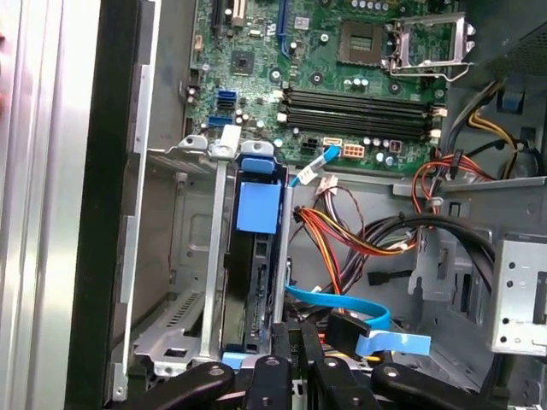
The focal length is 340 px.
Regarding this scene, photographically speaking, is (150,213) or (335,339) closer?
(335,339)

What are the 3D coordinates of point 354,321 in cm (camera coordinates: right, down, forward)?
(3.2, 4.4, 13.2)

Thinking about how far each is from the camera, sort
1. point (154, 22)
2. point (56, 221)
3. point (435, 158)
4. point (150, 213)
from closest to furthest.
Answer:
point (154, 22) → point (150, 213) → point (435, 158) → point (56, 221)

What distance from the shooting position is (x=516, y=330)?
18.2 centimetres

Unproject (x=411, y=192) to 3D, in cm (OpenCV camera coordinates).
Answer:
(13.6, -1.7, 33.1)

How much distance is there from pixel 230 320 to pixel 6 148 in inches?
12.21

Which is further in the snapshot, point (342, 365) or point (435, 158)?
point (435, 158)

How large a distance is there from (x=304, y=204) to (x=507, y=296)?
7.38 inches

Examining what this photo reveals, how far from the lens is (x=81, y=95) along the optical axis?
13.25 inches

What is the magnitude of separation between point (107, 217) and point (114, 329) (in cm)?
5.8

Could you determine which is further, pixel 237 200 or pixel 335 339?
pixel 237 200

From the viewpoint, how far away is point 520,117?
337mm

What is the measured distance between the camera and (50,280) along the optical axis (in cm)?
34.0

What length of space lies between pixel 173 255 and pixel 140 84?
0.202 m

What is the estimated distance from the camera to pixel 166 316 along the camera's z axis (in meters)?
0.249

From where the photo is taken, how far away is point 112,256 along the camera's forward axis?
0.166 metres

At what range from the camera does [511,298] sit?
0.182 meters

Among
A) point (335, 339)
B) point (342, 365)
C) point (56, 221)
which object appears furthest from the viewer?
point (56, 221)

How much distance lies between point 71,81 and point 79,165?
8.4 centimetres

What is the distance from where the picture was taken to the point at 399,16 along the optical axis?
0.323 meters

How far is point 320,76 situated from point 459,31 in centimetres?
12.9

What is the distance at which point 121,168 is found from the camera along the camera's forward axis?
16.6 centimetres

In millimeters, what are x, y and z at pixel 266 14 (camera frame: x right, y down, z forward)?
(-7, -187, 322)
